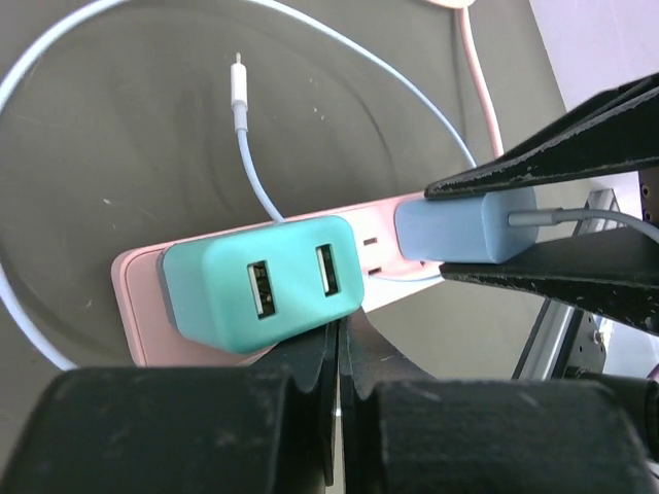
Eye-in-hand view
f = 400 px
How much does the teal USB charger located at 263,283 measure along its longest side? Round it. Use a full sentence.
At its longest, the teal USB charger located at 263,283 measures roughly 5 cm.
